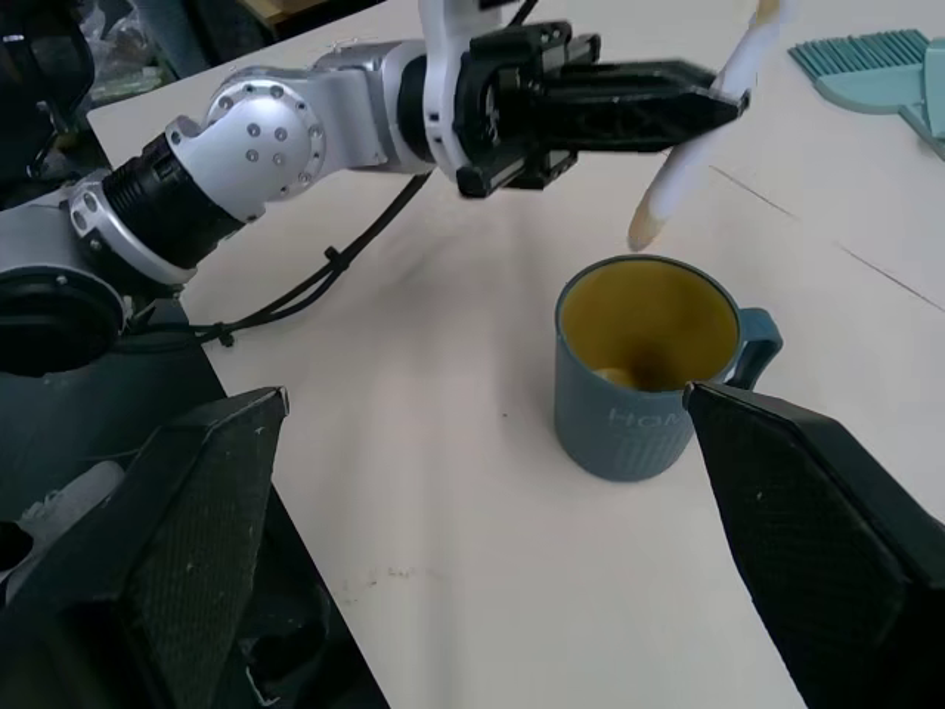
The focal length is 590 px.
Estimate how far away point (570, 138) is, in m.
0.240
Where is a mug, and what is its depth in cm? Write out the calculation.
Position in the image: (647, 325)
Edge pixels: (557, 433), (715, 282)
Apparent size = √((715 - 557)² + (433 - 282)²) = 219 px
Real size ≈ 11.1 cm
Depth = focal length × real size / apparent size = 590 × 11.1 / 219 = 29.9 cm
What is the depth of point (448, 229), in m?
0.442
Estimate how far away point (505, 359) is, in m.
0.369
